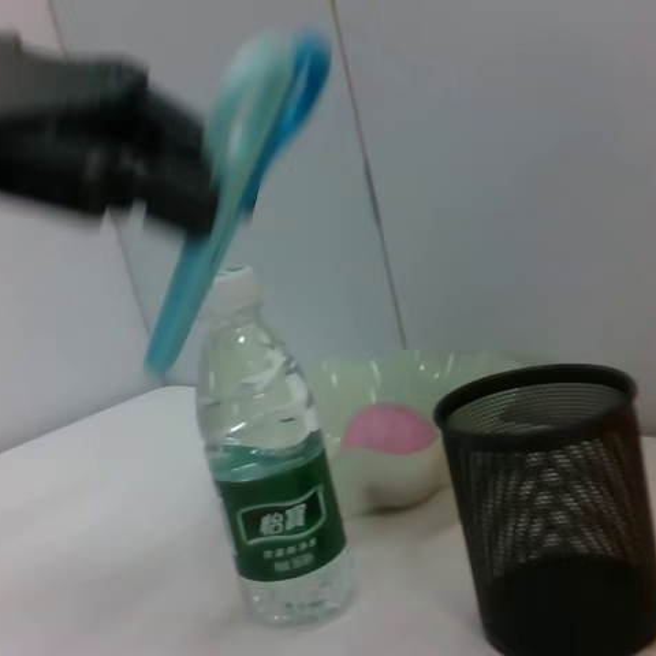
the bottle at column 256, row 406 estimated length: 17.6 cm.
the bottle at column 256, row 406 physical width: 5.6 cm.
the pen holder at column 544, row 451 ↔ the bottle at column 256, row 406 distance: 13.5 cm.
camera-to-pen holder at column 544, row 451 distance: 31.4 cm.
